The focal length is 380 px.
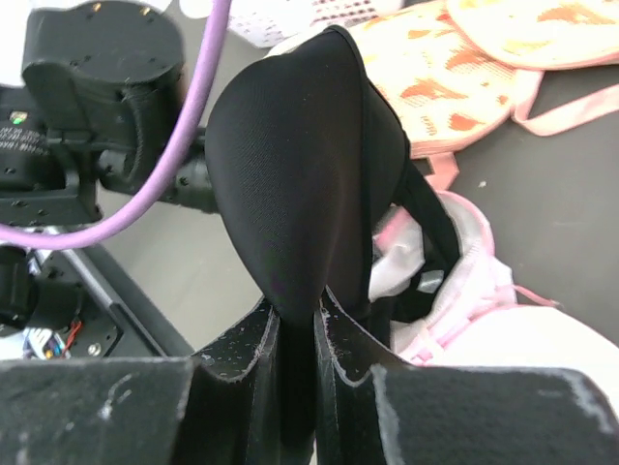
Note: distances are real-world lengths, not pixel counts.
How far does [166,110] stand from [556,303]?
0.303 meters

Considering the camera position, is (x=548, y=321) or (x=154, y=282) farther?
(x=154, y=282)

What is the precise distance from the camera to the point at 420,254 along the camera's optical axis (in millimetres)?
286

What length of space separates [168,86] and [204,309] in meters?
0.293

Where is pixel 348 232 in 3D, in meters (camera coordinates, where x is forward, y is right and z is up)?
(0.144, 0.015, 0.001)

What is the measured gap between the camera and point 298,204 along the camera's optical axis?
11.1cm

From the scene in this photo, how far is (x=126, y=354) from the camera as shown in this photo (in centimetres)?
44.5

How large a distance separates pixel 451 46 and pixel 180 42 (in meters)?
0.256

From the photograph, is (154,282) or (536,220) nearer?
(536,220)

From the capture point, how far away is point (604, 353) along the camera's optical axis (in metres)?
0.254

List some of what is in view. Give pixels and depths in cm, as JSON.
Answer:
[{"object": "black bra", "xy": [291, 174], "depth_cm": 11.3}]

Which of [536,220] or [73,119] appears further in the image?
[536,220]

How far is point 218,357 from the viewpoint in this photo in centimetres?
7.5

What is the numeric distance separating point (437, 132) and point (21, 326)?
1.592 feet

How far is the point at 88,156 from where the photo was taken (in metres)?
0.214

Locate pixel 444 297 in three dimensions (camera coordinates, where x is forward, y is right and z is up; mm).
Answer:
(287, 102, -47)

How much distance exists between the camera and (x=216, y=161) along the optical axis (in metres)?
0.114

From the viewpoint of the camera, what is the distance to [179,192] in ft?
0.783
